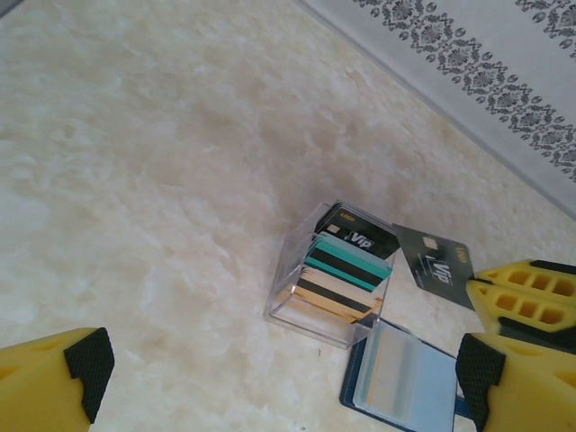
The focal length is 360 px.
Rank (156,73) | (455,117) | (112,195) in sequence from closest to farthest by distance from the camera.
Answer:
(112,195), (156,73), (455,117)

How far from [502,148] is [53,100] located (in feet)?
2.348

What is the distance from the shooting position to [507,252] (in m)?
0.576

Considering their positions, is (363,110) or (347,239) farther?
(363,110)

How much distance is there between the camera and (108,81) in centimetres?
36.3

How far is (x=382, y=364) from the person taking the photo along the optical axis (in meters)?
0.392

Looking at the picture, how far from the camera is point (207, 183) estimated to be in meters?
0.377

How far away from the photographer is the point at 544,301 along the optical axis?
7.68 inches

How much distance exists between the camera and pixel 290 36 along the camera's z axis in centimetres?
50.7

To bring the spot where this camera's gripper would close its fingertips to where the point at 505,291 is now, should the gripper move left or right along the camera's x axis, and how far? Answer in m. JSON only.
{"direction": "right", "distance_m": 0.134}

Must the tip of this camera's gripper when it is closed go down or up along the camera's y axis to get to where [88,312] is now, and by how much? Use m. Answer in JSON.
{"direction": "down", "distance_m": 0.044}

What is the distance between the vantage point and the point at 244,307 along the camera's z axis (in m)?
0.352

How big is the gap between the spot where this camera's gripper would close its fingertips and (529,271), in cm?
19.0

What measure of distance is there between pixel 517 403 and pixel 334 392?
1.074 ft

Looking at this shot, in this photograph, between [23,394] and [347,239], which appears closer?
[23,394]

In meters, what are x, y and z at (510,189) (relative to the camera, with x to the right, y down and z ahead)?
(0.418, -0.054, 0.641)

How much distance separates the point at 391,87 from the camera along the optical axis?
575mm

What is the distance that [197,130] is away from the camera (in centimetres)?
39.2

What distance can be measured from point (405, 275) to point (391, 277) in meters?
0.024

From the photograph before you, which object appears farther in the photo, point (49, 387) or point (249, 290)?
point (249, 290)

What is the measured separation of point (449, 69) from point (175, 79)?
0.448 m

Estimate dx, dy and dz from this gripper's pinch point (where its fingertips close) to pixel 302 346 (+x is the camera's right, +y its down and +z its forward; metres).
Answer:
(0.021, 0.098, 0.273)

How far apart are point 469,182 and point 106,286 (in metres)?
0.558

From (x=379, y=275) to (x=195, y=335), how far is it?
19.0cm

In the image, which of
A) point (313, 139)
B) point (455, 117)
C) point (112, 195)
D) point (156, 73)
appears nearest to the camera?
point (112, 195)

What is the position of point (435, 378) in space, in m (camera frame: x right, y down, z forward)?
(0.183, 0.190, 0.419)

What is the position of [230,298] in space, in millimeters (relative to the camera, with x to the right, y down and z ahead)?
(-50, 78, 349)
